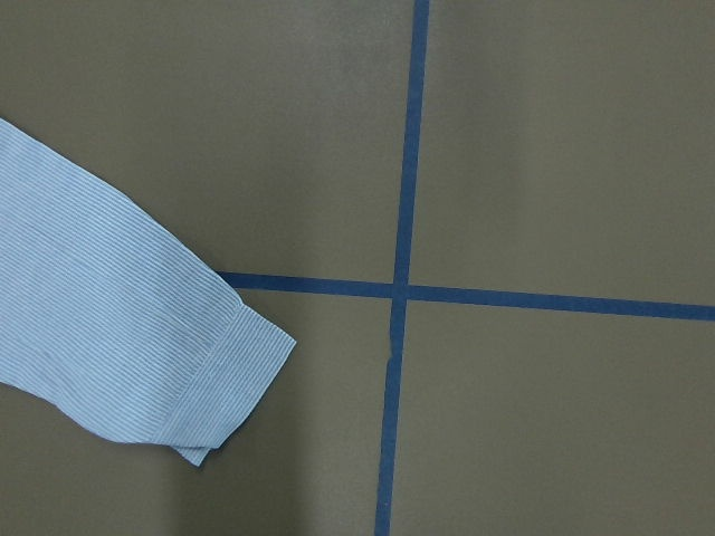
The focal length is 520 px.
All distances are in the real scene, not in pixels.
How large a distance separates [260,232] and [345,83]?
114mm

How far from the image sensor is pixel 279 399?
34.4 cm

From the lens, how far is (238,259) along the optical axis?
343 mm

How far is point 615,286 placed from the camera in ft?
1.119

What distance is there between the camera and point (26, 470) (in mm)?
345

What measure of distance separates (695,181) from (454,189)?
0.160 m

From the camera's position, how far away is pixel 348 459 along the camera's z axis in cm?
34.3

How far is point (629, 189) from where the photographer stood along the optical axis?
0.341m

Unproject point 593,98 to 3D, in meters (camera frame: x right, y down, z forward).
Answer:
(0.155, -0.111, 0.341)

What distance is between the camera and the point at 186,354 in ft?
1.121

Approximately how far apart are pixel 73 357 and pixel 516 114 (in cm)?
33.5

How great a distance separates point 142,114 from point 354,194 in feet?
0.494

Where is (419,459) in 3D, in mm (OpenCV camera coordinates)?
(40, 128, 343)

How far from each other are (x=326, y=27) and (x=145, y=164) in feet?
0.494

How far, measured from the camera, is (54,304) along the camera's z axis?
0.345 m

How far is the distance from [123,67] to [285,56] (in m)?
0.108

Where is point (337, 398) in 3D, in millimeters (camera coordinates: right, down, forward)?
(-14, 88, 343)

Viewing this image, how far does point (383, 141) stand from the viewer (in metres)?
0.341
